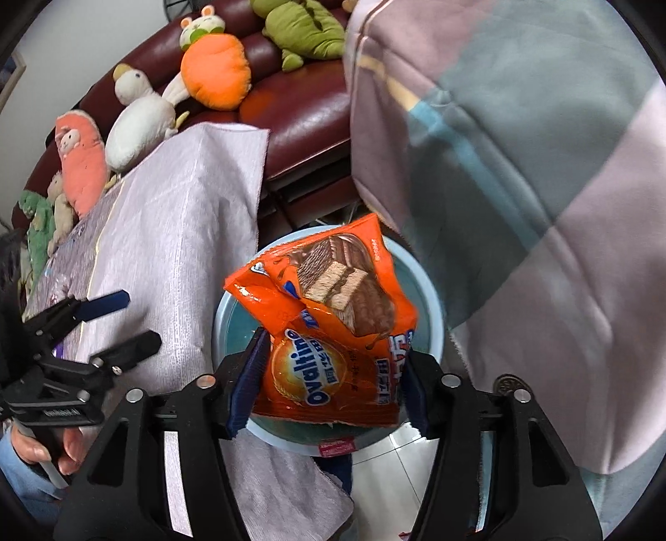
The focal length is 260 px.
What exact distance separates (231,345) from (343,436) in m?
0.155

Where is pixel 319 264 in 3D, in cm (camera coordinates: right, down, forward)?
(-0.4, -0.2, 9.6)

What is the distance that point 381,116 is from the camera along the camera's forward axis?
255 millimetres

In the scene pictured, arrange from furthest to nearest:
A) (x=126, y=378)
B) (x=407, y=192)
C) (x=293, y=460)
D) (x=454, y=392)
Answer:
(x=407, y=192) → (x=293, y=460) → (x=126, y=378) → (x=454, y=392)

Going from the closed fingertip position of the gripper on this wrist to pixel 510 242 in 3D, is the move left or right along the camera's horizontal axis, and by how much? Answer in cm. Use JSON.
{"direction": "right", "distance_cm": 10.4}

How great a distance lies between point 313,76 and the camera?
1.798 feet

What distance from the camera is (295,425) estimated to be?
0.196m

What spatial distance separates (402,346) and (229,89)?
2.872ft

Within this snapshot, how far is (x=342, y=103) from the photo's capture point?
18.47 inches

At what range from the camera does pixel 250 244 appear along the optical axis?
38.6 centimetres

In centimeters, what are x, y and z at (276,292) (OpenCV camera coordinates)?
(-2.2, 1.0, 10.1)

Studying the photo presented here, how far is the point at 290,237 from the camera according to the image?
0.933ft

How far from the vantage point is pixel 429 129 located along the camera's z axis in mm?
166

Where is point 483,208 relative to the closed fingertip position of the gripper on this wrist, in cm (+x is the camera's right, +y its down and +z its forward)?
(9.7, -7.4, 0.9)

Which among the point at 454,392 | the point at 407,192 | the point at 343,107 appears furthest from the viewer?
the point at 343,107

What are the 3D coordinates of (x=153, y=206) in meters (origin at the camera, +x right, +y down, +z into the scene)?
(-0.267, -0.094, 0.312)

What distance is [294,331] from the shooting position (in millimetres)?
94

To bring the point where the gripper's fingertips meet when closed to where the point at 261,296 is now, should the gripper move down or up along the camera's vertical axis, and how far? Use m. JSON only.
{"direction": "up", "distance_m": 0.025}

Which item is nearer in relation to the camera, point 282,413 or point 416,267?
point 282,413

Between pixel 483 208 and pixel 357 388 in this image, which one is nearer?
pixel 357 388

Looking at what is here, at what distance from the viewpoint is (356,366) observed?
0.292 ft

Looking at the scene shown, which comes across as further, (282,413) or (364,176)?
(364,176)

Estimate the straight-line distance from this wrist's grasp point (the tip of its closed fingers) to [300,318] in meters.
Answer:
0.041

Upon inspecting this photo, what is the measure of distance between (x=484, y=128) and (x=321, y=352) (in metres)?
0.146

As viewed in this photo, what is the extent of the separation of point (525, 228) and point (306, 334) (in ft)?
0.390

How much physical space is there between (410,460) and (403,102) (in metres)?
0.669

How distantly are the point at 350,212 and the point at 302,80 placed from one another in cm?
43.0
